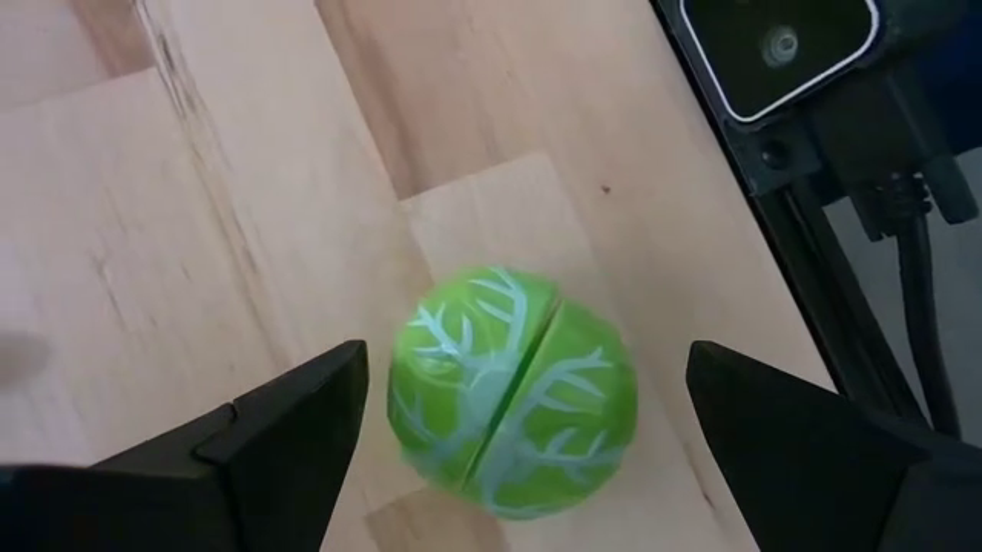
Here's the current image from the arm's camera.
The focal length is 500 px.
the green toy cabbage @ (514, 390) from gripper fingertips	0.02 m
